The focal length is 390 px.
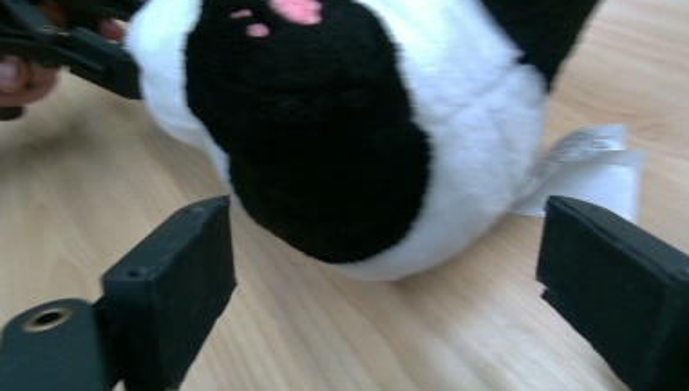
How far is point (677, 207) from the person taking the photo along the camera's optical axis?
169 millimetres

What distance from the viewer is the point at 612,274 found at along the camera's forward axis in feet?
0.23

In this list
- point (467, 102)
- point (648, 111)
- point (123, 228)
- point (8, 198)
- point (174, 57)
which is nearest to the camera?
point (467, 102)

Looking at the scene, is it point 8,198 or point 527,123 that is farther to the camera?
point 8,198

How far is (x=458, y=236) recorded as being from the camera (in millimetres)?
136

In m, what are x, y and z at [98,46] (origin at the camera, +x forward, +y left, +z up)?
(0.191, 0.119, 0.072)

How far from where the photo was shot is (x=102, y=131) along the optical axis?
307 mm

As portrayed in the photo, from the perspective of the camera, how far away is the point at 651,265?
6.2 centimetres

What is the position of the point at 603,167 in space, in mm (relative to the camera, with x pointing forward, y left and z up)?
(177, -119, 13)

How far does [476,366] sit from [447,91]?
105 mm

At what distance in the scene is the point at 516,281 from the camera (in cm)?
16.7

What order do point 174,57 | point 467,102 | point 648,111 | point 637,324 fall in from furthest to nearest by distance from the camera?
point 648,111 → point 174,57 → point 467,102 → point 637,324

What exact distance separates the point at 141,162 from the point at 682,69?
1.105ft

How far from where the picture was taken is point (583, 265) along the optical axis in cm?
7.6

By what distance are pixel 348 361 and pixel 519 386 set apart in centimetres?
6.7

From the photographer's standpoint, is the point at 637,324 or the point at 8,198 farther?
the point at 8,198

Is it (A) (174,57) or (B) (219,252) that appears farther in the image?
(A) (174,57)

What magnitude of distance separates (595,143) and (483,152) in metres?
0.08

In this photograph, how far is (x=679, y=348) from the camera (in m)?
0.06

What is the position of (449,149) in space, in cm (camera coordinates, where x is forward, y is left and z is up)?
(12.0, -3.2, 1.4)

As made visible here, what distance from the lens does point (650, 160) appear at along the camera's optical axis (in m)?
0.18

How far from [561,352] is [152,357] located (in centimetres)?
14.5

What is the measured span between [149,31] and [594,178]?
0.22 meters
